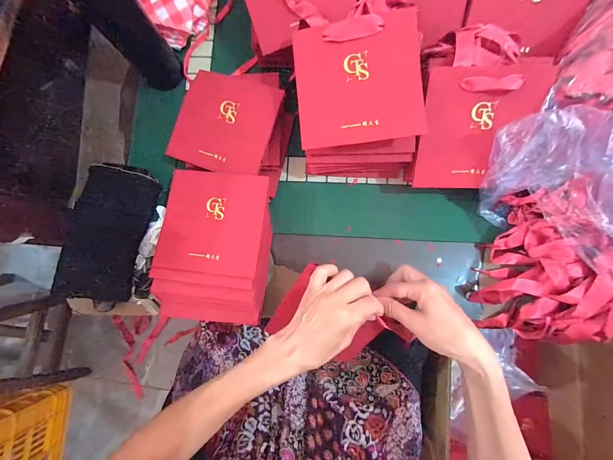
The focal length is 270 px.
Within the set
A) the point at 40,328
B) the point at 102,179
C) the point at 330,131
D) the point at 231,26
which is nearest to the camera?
the point at 330,131

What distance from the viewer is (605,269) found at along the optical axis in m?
0.312

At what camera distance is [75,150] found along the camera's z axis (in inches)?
17.14

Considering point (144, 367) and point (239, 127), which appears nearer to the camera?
point (239, 127)

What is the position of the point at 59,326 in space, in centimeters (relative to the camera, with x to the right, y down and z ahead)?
(-73.1, 28.5, 78.4)

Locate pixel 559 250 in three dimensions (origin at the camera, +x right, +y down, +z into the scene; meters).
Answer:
(0.318, 0.025, 0.334)

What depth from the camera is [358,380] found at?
44.6 centimetres

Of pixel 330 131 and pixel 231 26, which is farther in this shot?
pixel 231 26

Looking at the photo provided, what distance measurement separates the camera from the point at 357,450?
405mm

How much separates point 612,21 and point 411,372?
1.757 ft

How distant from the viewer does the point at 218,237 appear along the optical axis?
1.173ft

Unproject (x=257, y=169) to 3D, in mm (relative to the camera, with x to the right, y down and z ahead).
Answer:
(-71, -87, 380)

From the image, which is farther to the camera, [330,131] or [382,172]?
[382,172]

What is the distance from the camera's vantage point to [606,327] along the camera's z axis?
0.335 meters

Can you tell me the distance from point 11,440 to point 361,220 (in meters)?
1.071

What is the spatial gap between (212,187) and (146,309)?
0.696 ft

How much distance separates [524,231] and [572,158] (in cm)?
10.4

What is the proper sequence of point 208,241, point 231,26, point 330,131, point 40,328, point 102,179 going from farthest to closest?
point 40,328, point 231,26, point 102,179, point 208,241, point 330,131

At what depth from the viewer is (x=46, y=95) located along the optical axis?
0.371 metres

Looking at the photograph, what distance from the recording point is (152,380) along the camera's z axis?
2.757ft

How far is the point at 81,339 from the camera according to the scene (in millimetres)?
843

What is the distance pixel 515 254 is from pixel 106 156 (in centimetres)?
62.9

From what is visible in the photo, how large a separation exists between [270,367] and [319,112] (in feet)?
0.956
